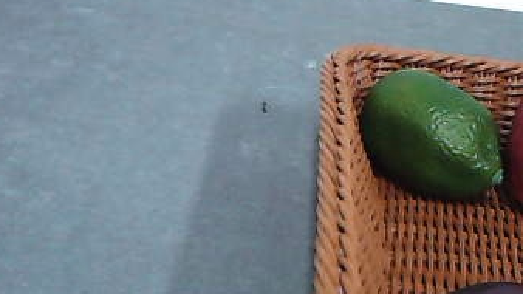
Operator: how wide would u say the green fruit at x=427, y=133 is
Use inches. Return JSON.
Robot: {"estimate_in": 2.2}
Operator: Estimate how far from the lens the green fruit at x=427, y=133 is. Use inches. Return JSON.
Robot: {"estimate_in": 13.8}
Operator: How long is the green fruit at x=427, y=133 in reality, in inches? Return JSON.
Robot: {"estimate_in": 3.2}
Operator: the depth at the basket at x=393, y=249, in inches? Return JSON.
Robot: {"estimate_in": 13.2}
